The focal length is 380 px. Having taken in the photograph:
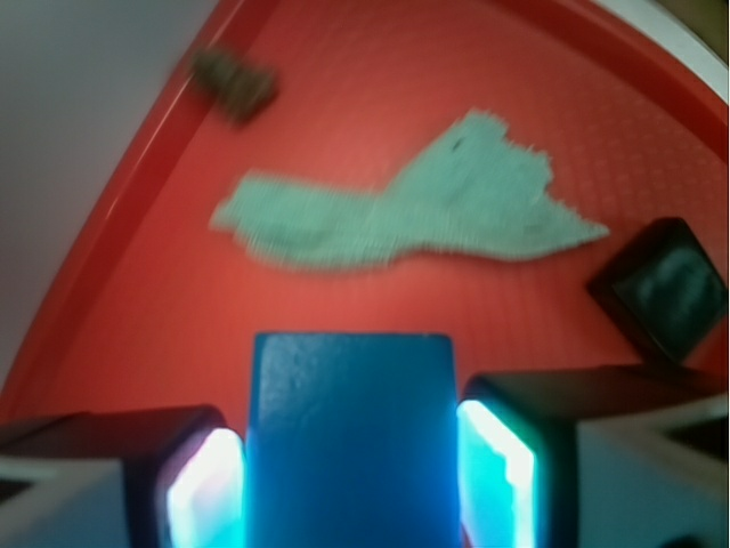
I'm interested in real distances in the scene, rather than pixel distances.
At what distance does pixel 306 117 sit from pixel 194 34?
0.240ft

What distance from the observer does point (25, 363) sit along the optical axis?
0.21m

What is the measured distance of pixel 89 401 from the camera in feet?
0.71

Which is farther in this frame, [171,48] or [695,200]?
[171,48]

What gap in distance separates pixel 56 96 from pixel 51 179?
1.63 inches

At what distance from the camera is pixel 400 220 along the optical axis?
0.16m

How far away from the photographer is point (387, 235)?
0.16 m

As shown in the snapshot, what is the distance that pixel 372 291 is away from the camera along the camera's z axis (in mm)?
183

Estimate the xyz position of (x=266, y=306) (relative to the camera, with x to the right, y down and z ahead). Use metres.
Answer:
(-0.041, 0.014, 0.193)

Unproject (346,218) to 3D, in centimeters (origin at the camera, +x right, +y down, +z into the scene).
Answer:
(0.0, -2.7, 16.8)

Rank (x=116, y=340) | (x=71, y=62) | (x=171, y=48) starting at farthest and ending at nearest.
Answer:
(x=116, y=340), (x=171, y=48), (x=71, y=62)

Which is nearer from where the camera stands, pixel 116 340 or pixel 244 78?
pixel 244 78

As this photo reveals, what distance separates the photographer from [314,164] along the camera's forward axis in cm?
18.7

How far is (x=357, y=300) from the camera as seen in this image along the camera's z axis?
0.604 feet

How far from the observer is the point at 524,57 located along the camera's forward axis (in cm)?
16.9

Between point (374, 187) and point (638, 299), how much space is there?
0.12 metres

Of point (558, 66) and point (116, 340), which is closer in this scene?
point (558, 66)

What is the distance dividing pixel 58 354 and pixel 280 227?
0.540 ft

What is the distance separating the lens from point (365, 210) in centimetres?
16.4

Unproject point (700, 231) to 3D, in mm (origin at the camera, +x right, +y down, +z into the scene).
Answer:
(163, -22, 158)

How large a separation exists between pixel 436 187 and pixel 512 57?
0.07 meters

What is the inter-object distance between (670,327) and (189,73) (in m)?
0.25

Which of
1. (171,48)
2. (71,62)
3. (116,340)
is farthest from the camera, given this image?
(116,340)
